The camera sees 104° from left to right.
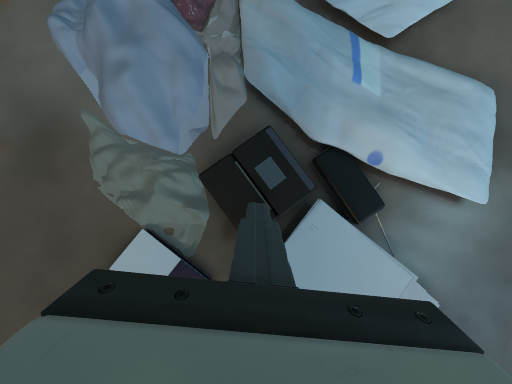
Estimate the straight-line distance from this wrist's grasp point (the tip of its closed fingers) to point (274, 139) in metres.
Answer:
0.094

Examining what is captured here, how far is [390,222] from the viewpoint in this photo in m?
0.272

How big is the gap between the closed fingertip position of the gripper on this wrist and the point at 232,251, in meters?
0.082

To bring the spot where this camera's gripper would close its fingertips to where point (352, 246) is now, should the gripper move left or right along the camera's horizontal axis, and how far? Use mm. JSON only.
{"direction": "right", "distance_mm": 114}

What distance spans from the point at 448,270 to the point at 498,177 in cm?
15.4

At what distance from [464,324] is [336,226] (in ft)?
0.753

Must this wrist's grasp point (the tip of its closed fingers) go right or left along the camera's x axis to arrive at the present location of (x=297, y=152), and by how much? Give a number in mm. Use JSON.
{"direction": "right", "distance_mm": 56}

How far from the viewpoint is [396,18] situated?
10.95 inches

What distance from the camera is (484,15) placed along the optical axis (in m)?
0.304

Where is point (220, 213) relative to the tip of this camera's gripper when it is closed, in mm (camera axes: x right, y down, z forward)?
(-48, 6, 55)

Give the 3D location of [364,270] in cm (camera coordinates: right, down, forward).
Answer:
(12.9, 9.3, 23.6)

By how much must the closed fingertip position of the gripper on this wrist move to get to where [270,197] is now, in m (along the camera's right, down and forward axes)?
(0.016, -0.016, 0.027)

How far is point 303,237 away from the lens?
23.6cm

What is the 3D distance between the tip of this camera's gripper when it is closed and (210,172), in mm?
76

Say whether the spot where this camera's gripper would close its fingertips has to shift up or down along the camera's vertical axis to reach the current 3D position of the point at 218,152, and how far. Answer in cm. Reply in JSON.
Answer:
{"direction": "up", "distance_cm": 7.6}

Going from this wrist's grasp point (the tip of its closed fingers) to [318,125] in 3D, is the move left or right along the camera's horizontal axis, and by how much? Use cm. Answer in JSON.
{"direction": "right", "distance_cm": 7.7}

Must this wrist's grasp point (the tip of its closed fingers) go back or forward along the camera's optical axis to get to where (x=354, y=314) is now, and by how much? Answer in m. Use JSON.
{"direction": "back", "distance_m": 0.141}

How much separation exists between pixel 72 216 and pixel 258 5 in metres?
0.365

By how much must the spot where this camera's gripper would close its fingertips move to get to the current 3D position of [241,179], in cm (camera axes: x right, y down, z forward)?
(-1.8, -3.7, 2.7)

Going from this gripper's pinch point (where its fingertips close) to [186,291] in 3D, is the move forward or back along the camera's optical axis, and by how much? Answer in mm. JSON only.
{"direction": "back", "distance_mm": 140}
